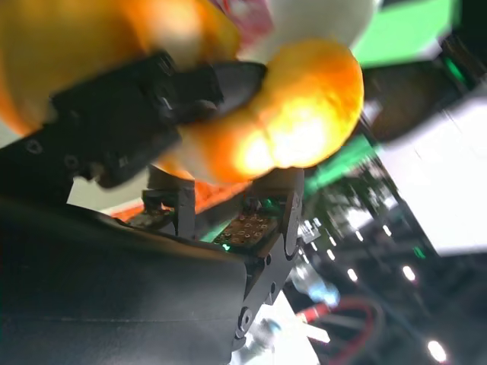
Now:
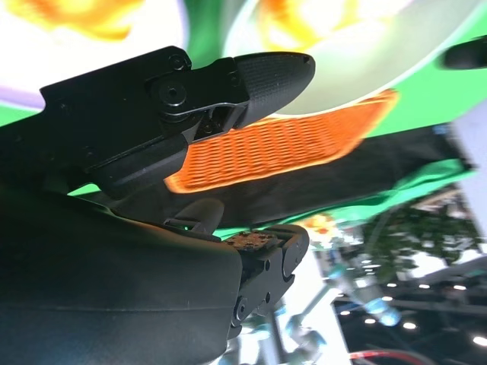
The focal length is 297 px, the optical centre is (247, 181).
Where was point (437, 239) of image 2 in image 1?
[363, 197]
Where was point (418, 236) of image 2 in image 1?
[348, 197]
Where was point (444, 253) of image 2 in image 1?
[370, 207]
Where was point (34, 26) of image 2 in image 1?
out of view
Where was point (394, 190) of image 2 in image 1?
[315, 177]
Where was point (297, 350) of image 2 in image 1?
[254, 341]
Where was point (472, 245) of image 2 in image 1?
[391, 195]
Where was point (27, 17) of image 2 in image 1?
out of view
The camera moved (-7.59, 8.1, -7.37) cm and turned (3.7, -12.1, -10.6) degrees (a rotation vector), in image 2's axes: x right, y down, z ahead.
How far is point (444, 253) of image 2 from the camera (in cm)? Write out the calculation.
In image 1: (370, 207)
Lens distortion: small
With the camera's turn undone = (370, 207) rotated by (-3.7, 12.1, 10.6) degrees = (443, 262)
Parallax in y = 262 - 253 = 9 px, too small to triangulate
Depth by eye ~ 383.9 cm
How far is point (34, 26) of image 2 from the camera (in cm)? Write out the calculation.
In image 1: out of view, so can't triangulate
Depth by eye ~ 22.3 cm
